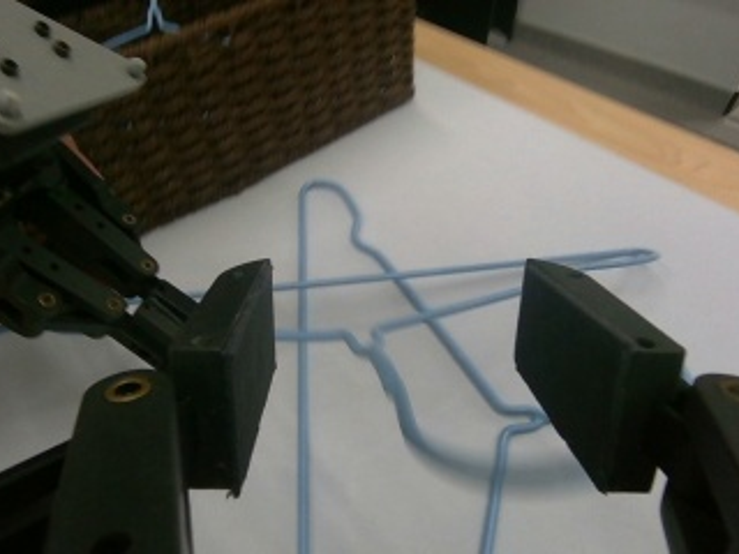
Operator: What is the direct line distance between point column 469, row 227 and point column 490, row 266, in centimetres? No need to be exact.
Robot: 4 centimetres
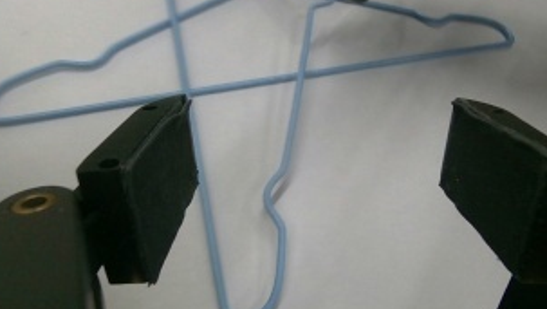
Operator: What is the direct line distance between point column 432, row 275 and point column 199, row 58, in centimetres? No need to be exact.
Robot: 21 centimetres
